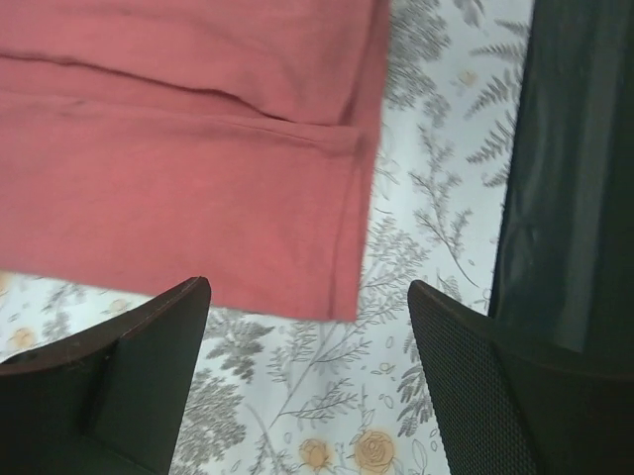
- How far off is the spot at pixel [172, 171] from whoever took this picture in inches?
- 10.0 in
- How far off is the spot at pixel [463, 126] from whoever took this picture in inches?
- 10.2 in
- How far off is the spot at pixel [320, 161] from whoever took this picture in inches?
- 10.0 in
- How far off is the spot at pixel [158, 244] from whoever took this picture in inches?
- 10.0 in
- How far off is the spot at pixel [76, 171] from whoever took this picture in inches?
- 9.9 in
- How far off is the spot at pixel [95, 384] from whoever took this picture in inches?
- 2.9 in
